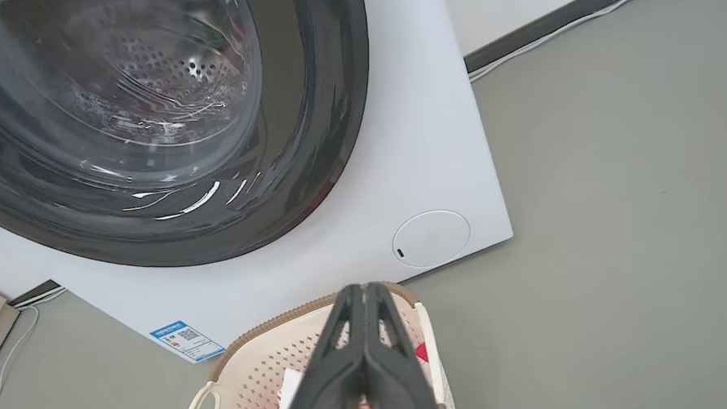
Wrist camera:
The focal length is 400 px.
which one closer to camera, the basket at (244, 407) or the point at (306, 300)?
basket at (244, 407)
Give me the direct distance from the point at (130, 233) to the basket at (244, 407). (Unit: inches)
10.2
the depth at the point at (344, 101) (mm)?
373
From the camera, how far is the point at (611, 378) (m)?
0.413
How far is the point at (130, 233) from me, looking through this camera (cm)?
46.8
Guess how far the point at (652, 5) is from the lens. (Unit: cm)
78.3
